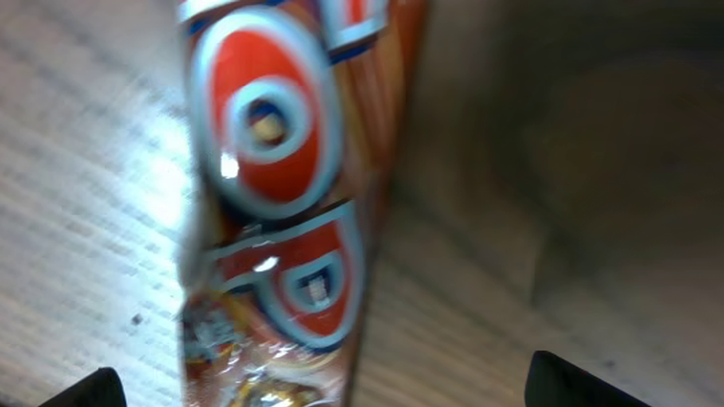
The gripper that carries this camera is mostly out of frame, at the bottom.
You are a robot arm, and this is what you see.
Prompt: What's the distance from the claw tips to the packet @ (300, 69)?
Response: 0.067 m.

